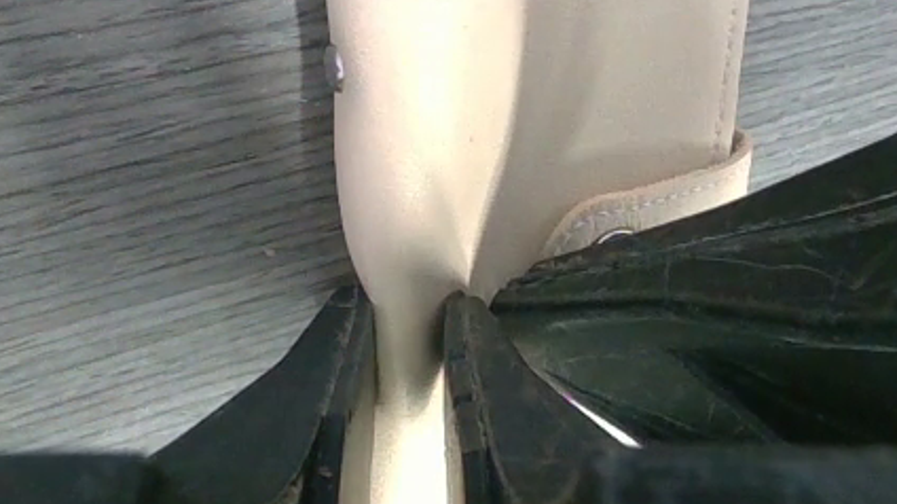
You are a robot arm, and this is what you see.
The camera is 124 mm above the floor.
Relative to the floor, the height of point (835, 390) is 71 mm.
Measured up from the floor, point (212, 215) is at 0 mm.
